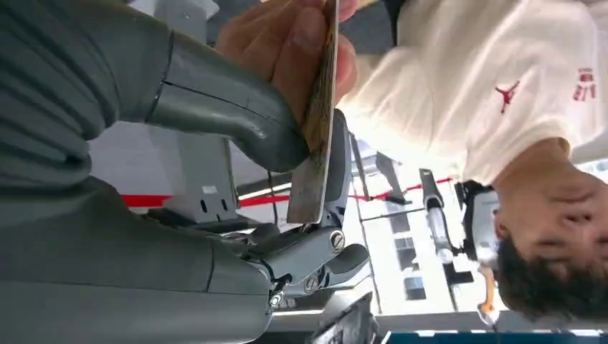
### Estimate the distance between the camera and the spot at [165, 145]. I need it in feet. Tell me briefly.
Roughly 3.8 ft from the viewpoint.

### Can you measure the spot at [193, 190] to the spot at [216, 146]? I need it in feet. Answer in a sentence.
My estimate is 0.9 ft.

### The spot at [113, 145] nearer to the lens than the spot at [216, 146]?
no

